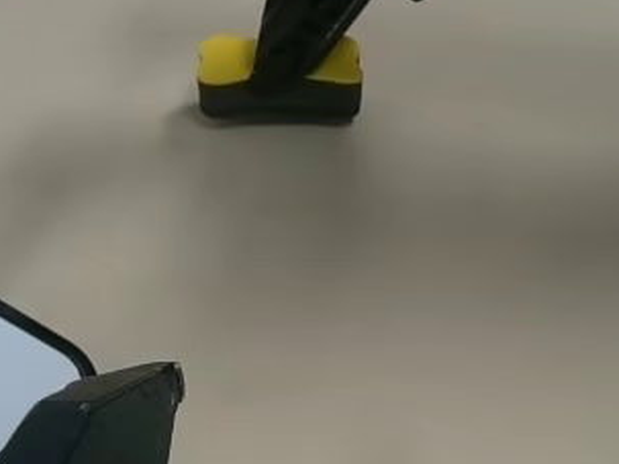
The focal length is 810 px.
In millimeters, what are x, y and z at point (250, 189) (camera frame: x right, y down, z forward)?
(-22, -16, 309)

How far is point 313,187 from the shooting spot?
308mm

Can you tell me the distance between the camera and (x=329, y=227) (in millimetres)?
287

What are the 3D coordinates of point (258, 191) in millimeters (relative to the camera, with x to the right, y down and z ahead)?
(-18, -15, 307)

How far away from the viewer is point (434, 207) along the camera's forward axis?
29.4cm

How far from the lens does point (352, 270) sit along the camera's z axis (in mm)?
267

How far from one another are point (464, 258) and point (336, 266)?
0.043m

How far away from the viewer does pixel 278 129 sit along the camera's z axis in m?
0.345

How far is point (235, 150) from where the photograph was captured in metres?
0.333

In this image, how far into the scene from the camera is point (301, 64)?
0.329 metres

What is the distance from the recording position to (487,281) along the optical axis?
0.847ft

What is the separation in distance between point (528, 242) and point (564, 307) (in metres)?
0.035

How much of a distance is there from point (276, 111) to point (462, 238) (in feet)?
0.358

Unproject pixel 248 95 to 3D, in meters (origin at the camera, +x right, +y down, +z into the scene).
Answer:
(-0.024, -0.056, 0.342)

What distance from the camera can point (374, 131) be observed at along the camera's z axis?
0.340 m
